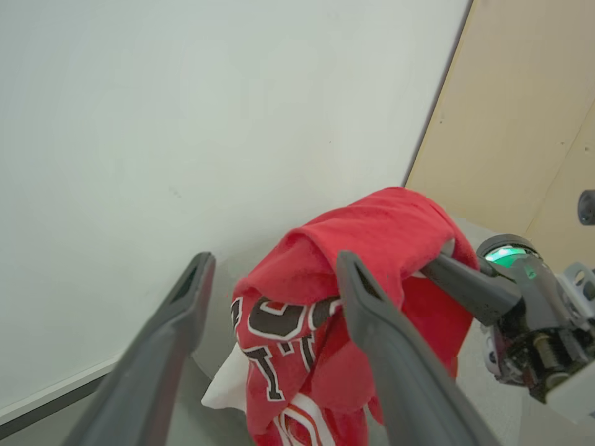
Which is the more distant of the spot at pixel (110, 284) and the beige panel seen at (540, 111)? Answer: beige panel seen at (540, 111)
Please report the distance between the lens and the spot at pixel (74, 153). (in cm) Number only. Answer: 41.8
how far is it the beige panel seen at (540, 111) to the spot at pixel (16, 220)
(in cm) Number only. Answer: 177.3
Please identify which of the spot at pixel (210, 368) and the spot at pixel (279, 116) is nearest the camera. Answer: spot at pixel (210, 368)
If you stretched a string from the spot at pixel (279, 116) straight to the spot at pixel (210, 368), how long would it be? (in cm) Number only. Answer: 59.0
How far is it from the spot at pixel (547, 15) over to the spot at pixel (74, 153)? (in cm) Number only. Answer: 169.2
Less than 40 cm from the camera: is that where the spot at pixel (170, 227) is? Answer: no
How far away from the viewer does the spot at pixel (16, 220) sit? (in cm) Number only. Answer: 38.3
